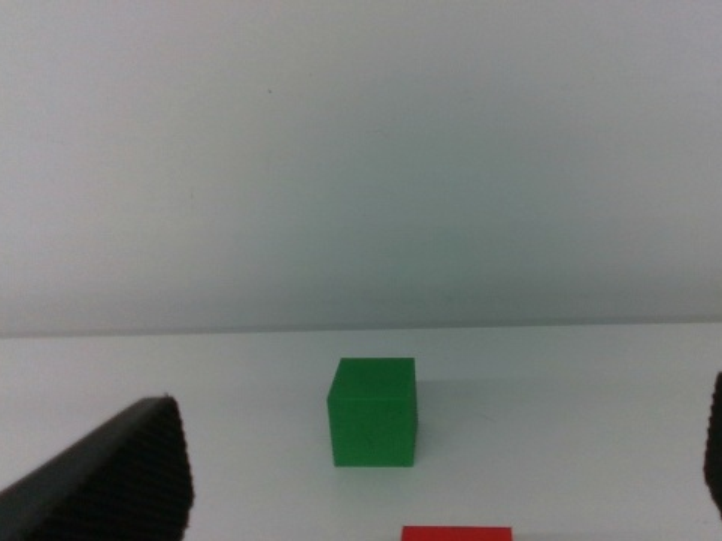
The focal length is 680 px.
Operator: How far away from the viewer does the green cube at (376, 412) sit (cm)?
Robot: 41.4 cm
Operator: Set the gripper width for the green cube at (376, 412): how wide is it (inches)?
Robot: 2.2 in
